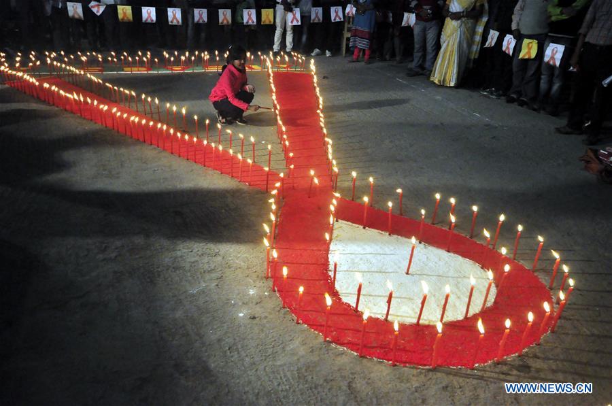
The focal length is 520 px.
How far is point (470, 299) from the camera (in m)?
3.415
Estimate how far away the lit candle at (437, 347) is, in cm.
298.0
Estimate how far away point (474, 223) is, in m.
4.508
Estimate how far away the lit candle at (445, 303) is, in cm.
322.5
